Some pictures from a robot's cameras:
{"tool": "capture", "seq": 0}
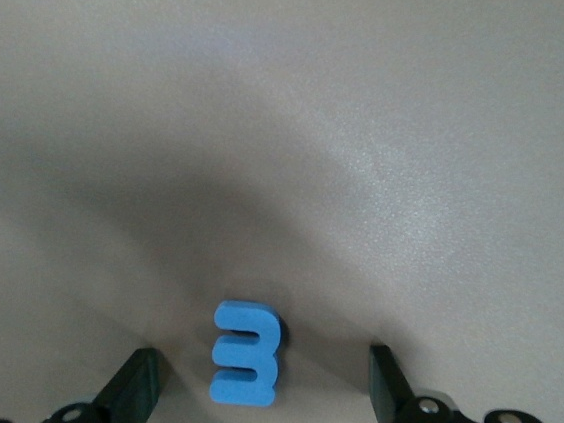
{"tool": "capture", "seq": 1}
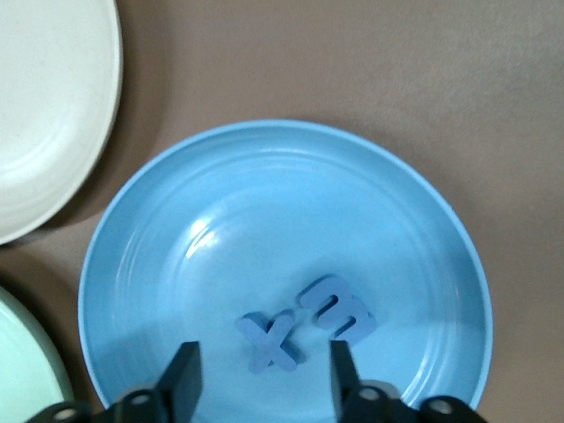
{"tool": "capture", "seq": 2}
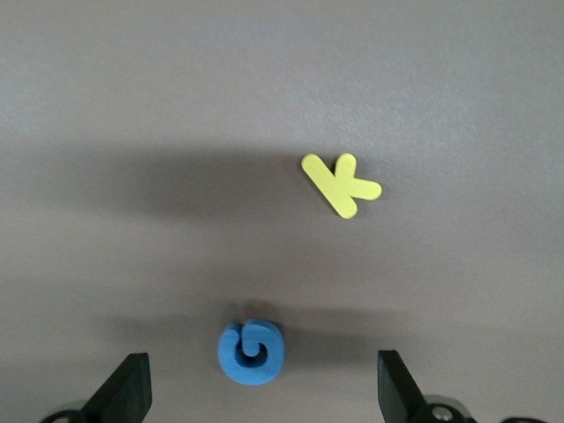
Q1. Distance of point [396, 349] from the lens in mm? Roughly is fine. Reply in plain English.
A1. Seen from the camera, point [396, 349] lies at a depth of 187 mm.

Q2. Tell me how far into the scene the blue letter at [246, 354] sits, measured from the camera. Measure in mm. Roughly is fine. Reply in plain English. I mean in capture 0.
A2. The camera is separated from the blue letter at [246, 354] by 136 mm.

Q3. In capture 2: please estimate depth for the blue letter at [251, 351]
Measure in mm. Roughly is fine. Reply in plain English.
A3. As far as I can tell, the blue letter at [251, 351] is 185 mm from the camera.

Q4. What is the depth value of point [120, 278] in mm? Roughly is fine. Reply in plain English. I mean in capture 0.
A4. Point [120, 278] sits 143 mm from the camera.

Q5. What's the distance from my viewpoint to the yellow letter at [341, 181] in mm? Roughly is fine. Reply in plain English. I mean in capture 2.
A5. The range from the camera to the yellow letter at [341, 181] is 172 mm.

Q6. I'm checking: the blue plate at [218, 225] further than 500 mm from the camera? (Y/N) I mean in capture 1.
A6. N

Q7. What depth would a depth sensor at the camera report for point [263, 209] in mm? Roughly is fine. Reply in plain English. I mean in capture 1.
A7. Point [263, 209] lies at roughly 191 mm from the camera.

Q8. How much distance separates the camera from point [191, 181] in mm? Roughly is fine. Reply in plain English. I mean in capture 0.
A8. Point [191, 181] sits 140 mm from the camera.

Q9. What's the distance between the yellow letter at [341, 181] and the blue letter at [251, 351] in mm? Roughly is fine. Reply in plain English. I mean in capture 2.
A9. A straight line from the yellow letter at [341, 181] to the blue letter at [251, 351] would be 91 mm long.

